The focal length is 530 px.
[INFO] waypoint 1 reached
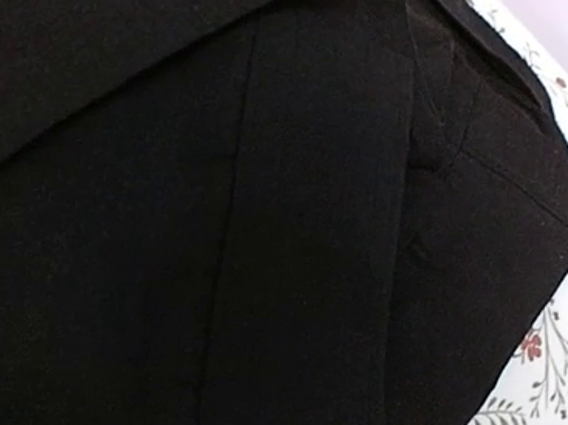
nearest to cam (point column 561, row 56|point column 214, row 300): point column 214, row 300
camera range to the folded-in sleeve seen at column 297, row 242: 116 millimeters
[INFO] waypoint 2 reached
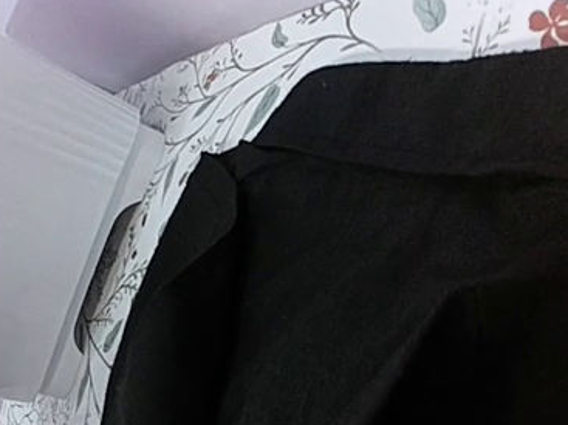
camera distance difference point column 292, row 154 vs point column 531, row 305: 94 millimeters
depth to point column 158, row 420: 158 millimeters
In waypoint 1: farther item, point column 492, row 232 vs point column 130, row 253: point column 492, row 232
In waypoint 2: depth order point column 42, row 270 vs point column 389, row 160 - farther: point column 42, row 270
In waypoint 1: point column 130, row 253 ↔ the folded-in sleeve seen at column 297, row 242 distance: 38 millimeters
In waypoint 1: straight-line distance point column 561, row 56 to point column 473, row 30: 119 millimeters
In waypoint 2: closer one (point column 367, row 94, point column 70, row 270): point column 367, row 94
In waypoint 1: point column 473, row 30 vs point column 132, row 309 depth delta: 124 millimeters
